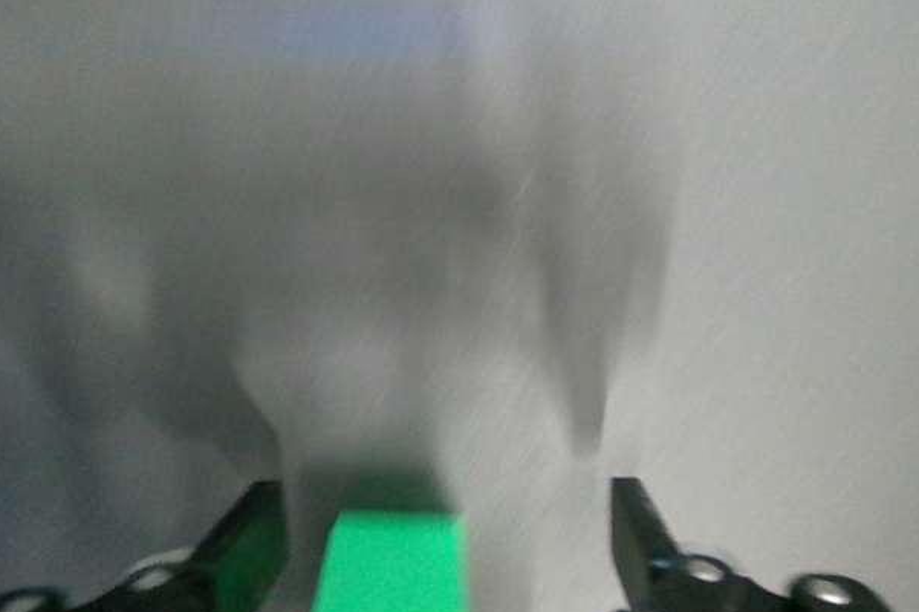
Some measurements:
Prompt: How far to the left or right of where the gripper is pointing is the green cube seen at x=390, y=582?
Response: 12 mm to the left, more or less.

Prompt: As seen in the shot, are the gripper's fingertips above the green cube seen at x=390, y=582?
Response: Yes.

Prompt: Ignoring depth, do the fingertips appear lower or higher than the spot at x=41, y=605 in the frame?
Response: In the frame, the fingertips appear higher than the spot at x=41, y=605.

